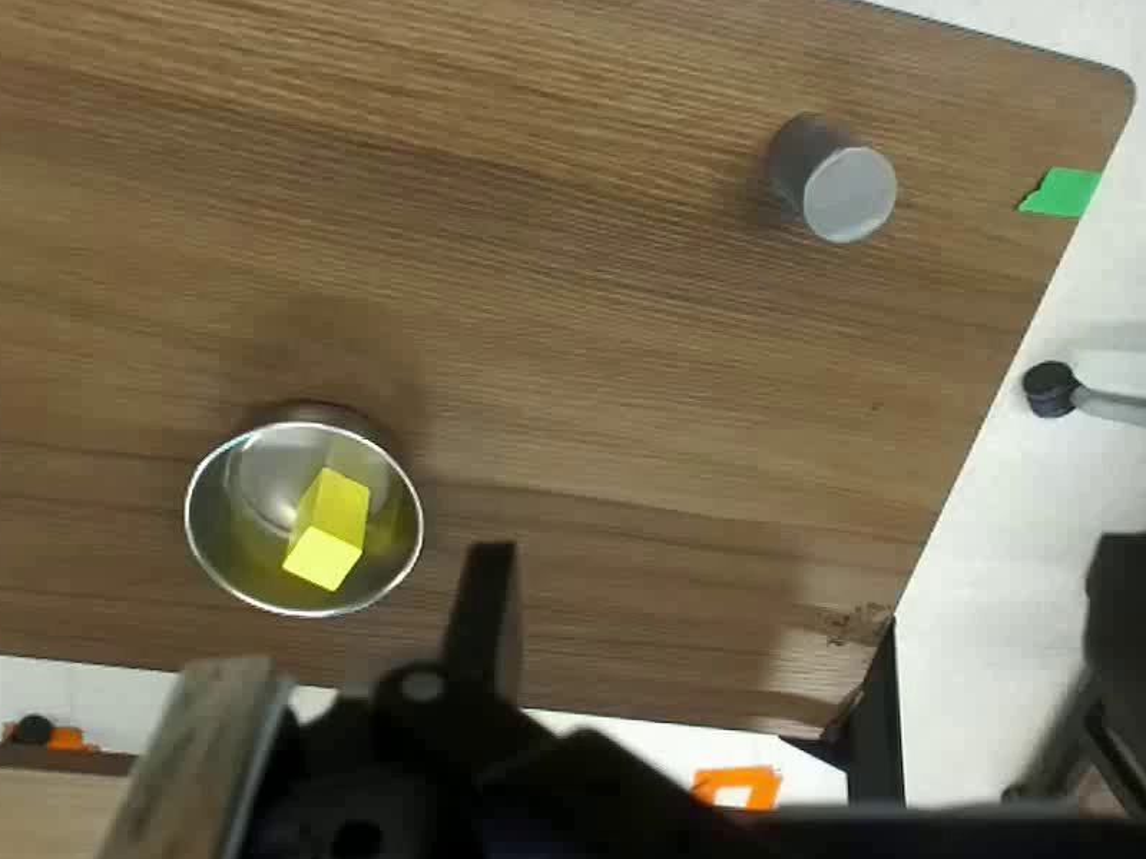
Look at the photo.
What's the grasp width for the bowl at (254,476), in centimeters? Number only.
11.6
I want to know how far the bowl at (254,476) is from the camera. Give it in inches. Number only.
22.2
